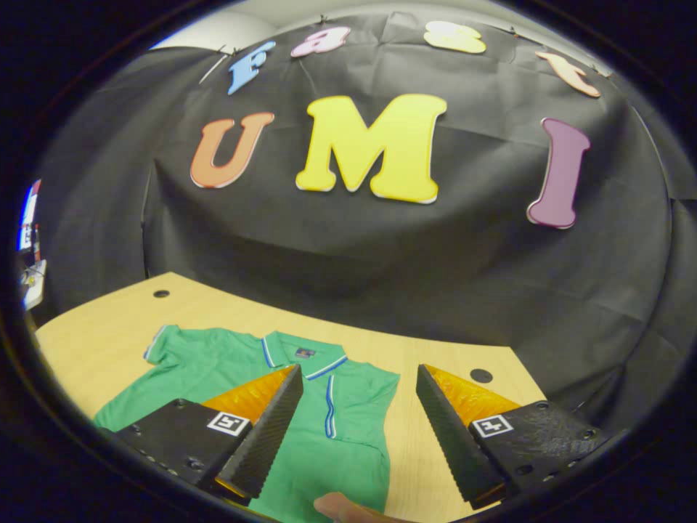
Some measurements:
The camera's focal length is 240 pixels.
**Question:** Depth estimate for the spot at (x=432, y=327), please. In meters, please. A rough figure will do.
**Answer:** Roughly 0.55 m from the viewpoint.

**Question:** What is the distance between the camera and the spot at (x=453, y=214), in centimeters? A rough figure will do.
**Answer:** Its depth is about 45 cm.

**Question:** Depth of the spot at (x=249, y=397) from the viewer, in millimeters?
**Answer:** I'd estimate 91 mm.

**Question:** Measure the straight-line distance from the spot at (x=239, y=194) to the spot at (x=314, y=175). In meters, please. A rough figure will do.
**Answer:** Somewhere around 0.25 m.

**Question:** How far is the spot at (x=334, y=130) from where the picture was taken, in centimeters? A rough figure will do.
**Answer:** Close to 50 cm.

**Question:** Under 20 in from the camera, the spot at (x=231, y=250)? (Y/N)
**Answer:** N.

